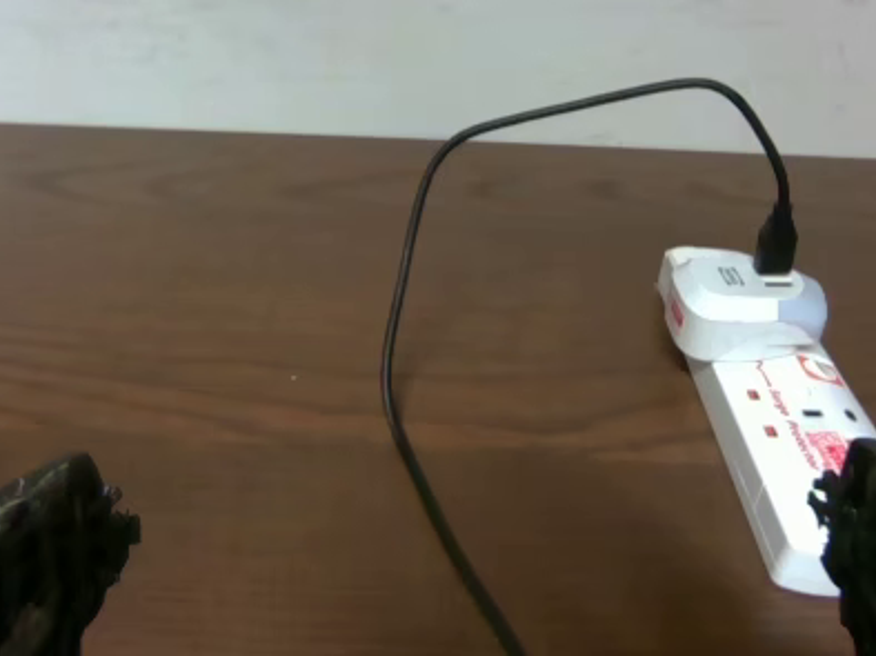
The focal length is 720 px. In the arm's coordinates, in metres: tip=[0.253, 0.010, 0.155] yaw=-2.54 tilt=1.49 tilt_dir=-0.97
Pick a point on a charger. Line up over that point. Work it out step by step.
Charger: pixel (743, 307)
Going straight down, the gripper lands: below the picture
Error right in the picture ~ 0.130 m
Error up in the picture ~ 0.207 m
Picture right, in the arm's axes = (cos(yaw), sin(yaw)) = (cos(-2.54), sin(-2.54)) = (-0.824, -0.566)
Picture up, in the arm's axes = (-sin(yaw), cos(yaw)) = (0.566, -0.824)
Move = error right * picture right + error up * picture up = 0.130 * (-0.824, -0.566) + 0.207 * (0.566, -0.824) = (0.010, -0.244) m
New position = tip + move = (0.253, 0.010) + (0.010, -0.244) = (0.263, -0.234) m
Distance to move = sqrt(0.010**2 + (-0.244)**2) = 0.244 m
Already lined up (within 0.02 m)? 0.244 >= 0.02, so no
